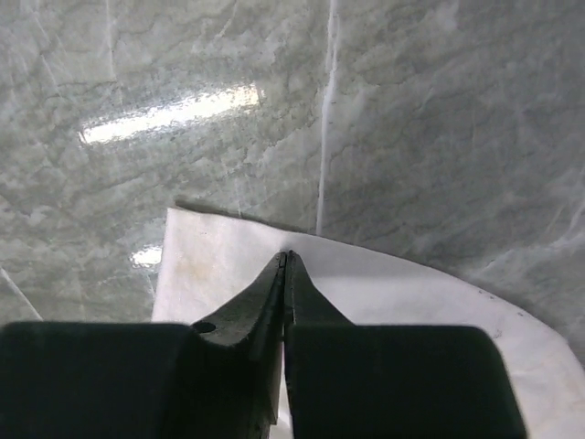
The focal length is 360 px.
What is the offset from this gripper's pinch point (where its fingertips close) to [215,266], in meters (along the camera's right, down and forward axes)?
(-0.031, 0.003, 0.006)

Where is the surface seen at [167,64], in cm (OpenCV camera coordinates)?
(-4.6, -5.4, 12.5)

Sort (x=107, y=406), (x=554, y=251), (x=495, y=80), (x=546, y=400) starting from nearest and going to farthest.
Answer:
(x=107, y=406)
(x=495, y=80)
(x=554, y=251)
(x=546, y=400)

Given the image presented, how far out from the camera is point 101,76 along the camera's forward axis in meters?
0.128

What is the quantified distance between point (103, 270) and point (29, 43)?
9.3 cm

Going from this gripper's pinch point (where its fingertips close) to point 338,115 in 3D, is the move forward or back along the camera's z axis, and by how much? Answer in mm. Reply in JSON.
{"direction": "back", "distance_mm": 22}

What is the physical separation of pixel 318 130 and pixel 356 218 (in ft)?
0.122

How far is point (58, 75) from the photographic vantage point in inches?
5.10

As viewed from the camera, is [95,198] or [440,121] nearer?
[440,121]

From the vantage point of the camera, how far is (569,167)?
12.7cm

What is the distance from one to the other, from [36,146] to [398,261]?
152 mm

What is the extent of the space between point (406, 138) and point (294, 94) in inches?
1.67

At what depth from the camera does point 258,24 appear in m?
0.118

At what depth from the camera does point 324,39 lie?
0.118 m

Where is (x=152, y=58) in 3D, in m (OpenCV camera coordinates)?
(-0.052, -0.055, 0.125)

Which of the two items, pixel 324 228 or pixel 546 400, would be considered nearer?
pixel 324 228

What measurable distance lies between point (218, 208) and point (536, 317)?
0.466ft

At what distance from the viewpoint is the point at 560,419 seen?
6.68 inches

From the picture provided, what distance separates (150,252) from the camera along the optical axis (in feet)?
0.511

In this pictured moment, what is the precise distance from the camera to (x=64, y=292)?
0.169 m

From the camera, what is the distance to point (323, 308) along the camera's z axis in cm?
8.9

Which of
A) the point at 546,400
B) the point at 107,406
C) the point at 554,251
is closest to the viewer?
the point at 107,406

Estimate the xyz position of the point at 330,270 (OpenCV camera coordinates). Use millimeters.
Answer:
(13, 22, 151)

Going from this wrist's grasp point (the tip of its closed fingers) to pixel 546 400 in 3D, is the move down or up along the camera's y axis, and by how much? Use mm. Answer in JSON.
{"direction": "down", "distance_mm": 67}

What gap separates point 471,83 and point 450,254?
65mm

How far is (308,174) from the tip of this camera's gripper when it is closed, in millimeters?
38

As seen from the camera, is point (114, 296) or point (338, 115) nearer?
point (338, 115)
